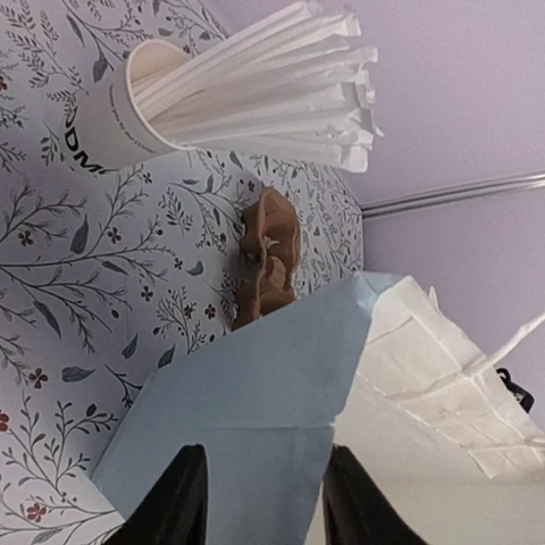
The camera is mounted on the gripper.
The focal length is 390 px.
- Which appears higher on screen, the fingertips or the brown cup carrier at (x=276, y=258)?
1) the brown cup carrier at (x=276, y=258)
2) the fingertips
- 1
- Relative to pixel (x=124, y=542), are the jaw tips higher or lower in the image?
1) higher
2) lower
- 1
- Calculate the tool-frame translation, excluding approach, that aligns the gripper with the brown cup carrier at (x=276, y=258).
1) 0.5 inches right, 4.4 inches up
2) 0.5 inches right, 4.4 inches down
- 2
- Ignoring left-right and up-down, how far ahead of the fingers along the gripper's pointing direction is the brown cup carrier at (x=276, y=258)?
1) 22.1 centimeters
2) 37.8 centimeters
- 2
